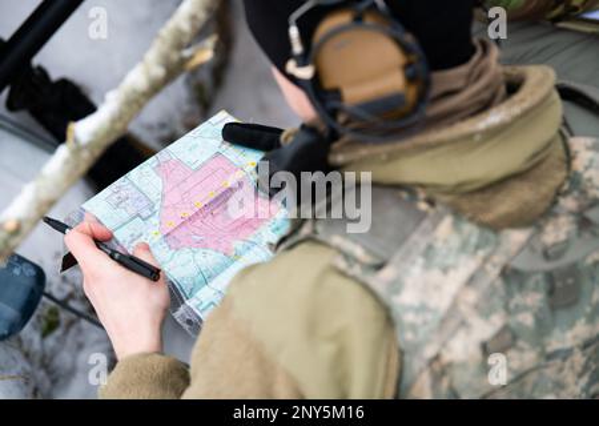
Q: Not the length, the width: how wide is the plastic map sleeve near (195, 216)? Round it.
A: 8 in.
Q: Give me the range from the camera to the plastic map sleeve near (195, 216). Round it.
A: 44 in.
